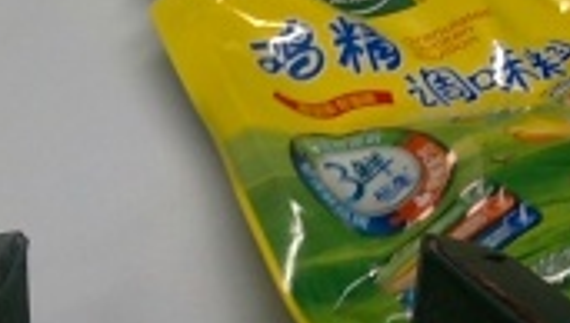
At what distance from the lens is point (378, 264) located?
0.161 metres

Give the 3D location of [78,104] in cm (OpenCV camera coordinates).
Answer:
(-5.9, -1.6, 20.4)

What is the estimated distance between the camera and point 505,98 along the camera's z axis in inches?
8.89

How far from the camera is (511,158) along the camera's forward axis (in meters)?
0.177

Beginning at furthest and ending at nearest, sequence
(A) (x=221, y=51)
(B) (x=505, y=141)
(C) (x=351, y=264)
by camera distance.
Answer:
(A) (x=221, y=51), (B) (x=505, y=141), (C) (x=351, y=264)

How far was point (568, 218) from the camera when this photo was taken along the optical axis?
155 mm

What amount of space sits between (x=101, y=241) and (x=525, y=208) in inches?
3.71

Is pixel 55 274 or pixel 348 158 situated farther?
pixel 348 158

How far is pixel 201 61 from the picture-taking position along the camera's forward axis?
0.204 metres

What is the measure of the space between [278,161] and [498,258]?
8.3 cm

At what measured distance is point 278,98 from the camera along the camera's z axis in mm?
202

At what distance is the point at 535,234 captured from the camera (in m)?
0.153

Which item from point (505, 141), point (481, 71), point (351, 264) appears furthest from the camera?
point (481, 71)

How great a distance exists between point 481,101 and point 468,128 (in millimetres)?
32

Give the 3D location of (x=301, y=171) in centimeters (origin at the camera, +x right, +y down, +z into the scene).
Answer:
(0.3, 0.3, 17.6)

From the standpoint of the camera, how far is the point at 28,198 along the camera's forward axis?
17.7 cm

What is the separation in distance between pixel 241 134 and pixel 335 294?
1.97 inches

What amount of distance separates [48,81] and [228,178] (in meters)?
0.063

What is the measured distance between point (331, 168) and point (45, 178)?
0.242ft

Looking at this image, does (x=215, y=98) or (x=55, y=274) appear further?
(x=215, y=98)

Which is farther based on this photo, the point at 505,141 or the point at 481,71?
the point at 481,71

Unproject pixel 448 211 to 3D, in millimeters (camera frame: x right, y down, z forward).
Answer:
(35, 12, 168)

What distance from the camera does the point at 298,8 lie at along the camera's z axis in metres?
0.233
